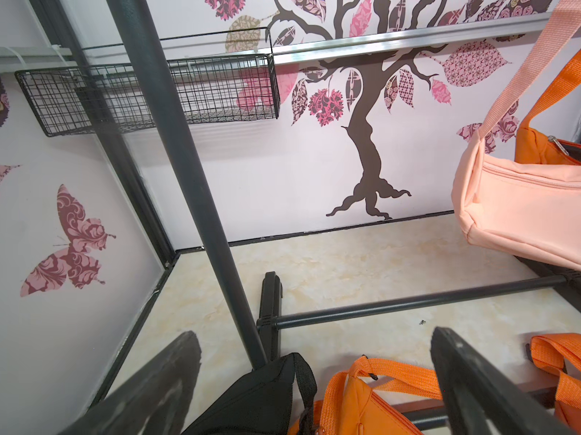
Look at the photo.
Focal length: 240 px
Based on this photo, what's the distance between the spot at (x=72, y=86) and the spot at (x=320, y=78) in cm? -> 47.2 cm.
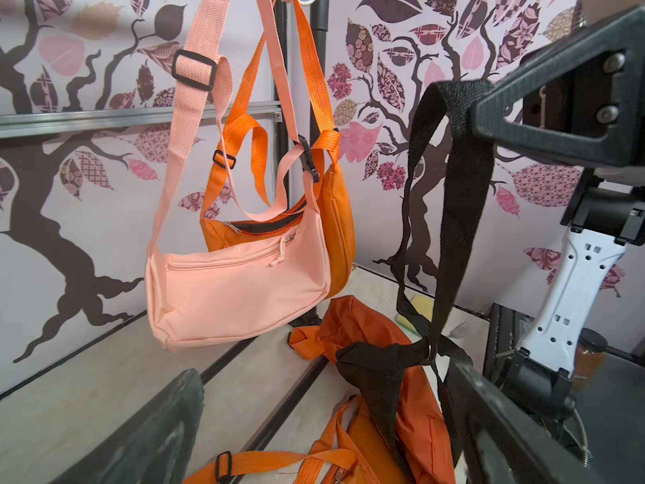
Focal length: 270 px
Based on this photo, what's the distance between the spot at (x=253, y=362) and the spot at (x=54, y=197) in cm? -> 47.9 cm.
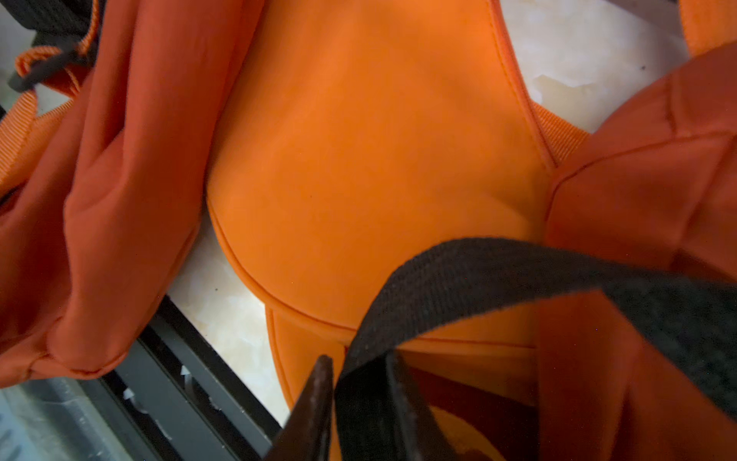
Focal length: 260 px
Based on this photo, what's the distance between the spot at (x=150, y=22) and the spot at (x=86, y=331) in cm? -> 10.7 cm.
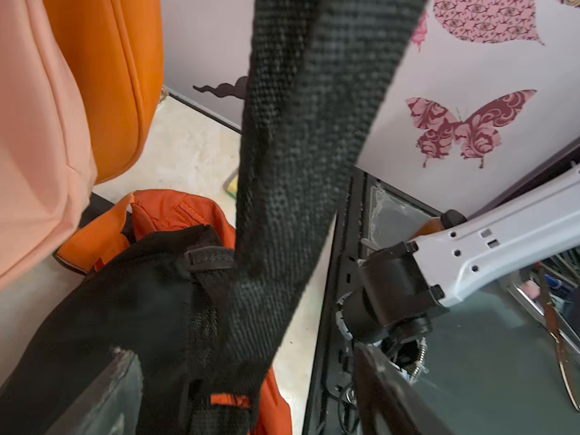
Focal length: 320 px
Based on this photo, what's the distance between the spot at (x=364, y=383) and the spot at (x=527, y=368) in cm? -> 61.8 cm.
